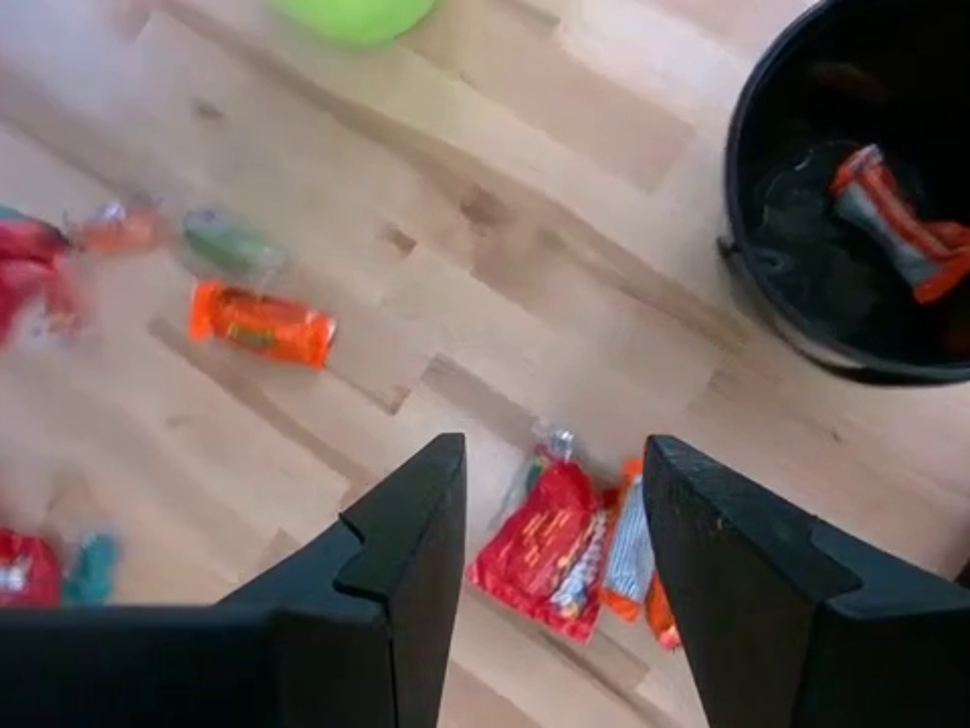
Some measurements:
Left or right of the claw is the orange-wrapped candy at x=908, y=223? right
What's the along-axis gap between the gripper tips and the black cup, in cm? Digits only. 23.9
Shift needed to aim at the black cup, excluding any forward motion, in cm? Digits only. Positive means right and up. (+19.8, +2.4)
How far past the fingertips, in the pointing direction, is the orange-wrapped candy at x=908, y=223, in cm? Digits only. 21.3
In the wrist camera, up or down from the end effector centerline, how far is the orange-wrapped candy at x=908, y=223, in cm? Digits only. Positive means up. +0.8
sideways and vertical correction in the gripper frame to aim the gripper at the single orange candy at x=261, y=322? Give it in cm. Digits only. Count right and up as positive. (-14.5, -5.0)
